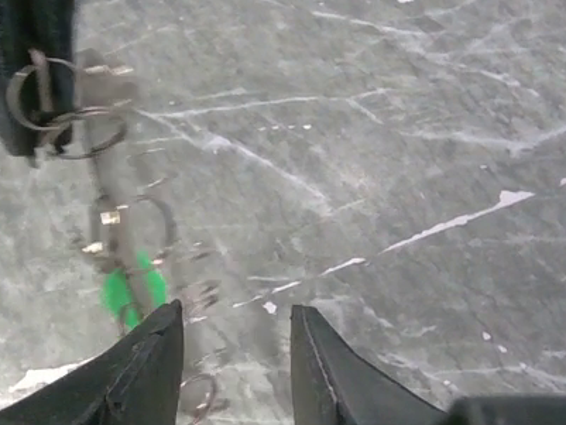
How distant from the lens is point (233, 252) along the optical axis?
372 millimetres

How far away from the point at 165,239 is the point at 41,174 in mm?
101

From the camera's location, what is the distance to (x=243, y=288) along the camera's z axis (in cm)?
36.1

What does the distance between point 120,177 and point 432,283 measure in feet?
0.68

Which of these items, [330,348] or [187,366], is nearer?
[330,348]

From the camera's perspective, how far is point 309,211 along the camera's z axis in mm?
384

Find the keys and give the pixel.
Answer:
(112, 211)

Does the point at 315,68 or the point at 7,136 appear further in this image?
the point at 315,68

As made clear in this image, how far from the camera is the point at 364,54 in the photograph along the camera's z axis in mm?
441

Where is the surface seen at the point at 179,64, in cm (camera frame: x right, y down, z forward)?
(-7.5, -10.6, 44.4)

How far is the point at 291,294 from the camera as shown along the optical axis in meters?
0.36

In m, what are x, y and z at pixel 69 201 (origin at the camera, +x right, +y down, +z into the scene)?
(-0.139, -0.007, 0.393)

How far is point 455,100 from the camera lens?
41.9 cm

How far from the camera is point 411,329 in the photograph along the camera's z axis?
34.6 cm

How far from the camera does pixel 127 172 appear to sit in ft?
1.32

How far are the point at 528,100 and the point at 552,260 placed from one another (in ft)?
0.38

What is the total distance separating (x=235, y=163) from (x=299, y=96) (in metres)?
0.07

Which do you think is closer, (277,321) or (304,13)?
(277,321)

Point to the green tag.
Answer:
(126,288)
